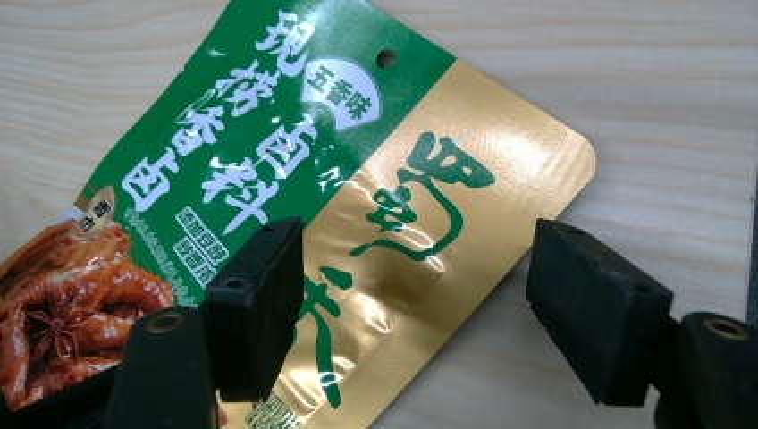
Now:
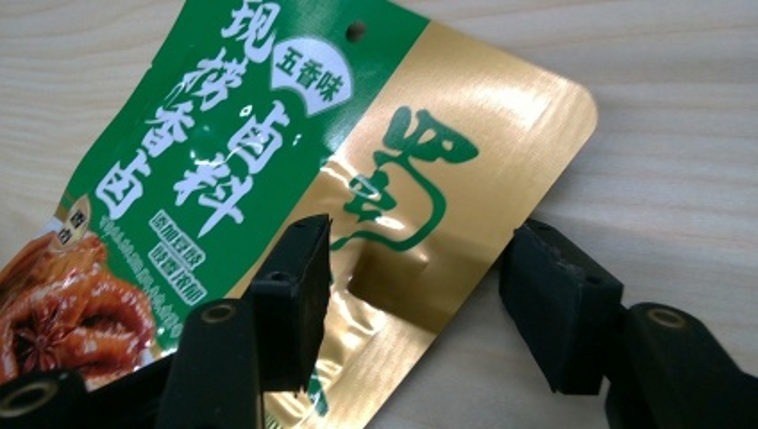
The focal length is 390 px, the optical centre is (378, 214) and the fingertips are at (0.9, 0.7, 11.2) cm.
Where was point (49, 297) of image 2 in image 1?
[67, 282]
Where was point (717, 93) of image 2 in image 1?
[701, 135]
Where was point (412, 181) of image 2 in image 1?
[432, 199]
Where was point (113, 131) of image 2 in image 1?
[142, 128]
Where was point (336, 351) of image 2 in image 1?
[353, 348]
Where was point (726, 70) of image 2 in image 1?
[709, 115]
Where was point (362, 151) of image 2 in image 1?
[386, 167]
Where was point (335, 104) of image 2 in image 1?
[363, 122]
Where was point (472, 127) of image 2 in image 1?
[491, 158]
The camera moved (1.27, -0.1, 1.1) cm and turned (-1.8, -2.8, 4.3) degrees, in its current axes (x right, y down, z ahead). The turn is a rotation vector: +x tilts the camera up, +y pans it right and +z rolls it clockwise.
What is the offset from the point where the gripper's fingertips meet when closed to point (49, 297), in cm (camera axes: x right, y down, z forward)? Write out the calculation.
In image 1: (67, 282)
Lens distortion: small
With the camera's turn undone = (67, 282) rotated by (1.8, 2.8, -4.3) degrees = (104, 289)
Parallax in x = 104 - 49 = 55 px
Pixels from centre = 104 - 378 = -274 px
Depth = (focal length * move right - pixels from centre * move ahead) / parallax = (390 * 1.27 - (-274) * 1.1) / 55 = (495.3 - (-301.4)) / 55 = 796.7 / 55 = 14.5 cm
Right of the camera: about -12.4 cm
Down from the camera: about 3.1 cm
From the fingertips = (right, down, depth) - fingertips = (-12.4, 3.1, 14.5) - (0.9, 0.7, 11.2) = (-13.3, 2.4, 3.3) cm
Between the fingers? no
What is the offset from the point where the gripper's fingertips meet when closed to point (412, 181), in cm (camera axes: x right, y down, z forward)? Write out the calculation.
In image 1: (432, 199)
Lens distortion: small
With the camera's turn undone = (432, 199) rotated by (1.8, 2.8, -4.3) degrees = (450, 182)
Parallax in x = 450 - 412 = 38 px
Pixels from centre = 450 - 378 = 72 px
Depth = (focal length * move right - pixels from centre * move ahead) / parallax = (390 * 1.27 - 72 * 1.1) / 38 = (495.3 - 79.2) / 38 = 416.1 / 38 = 11.0 cm
Right of the camera = (x - centre x) * depth / focal length = (412 - 378) * 11.0 / 390 = 1.0 cm
Down from the camera = (y - centre y) * depth / focal length = (181 - 214) * 11.0 / 390 = -0.9 cm
From the fingertips = (right, down, depth) - fingertips = (1.0, -0.9, 11.0) - (0.9, 0.7, 11.2) = (0.1, -1.6, -0.2) cm
Between the fingers? maybe
